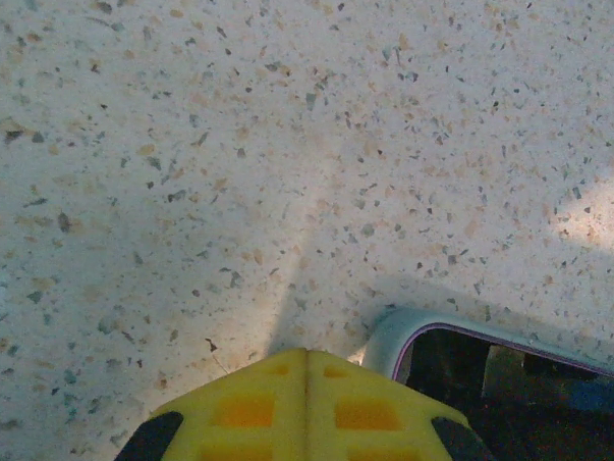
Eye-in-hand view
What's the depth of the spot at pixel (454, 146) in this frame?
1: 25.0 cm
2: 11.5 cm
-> 2: 11.5 cm
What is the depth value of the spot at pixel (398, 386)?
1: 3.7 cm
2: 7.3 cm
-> 2: 7.3 cm
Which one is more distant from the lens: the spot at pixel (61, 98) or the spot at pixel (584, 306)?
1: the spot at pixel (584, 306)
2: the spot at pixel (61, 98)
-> 1: the spot at pixel (584, 306)
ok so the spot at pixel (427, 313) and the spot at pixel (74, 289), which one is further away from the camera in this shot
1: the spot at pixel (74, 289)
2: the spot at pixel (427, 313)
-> 2: the spot at pixel (427, 313)
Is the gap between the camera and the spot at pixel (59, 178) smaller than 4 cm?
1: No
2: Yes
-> 1: No
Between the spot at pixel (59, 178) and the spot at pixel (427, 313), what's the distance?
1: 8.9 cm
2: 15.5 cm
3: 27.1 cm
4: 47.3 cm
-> 1: 8.9 cm
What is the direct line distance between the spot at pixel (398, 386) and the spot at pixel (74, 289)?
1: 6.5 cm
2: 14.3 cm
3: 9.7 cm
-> 1: 6.5 cm
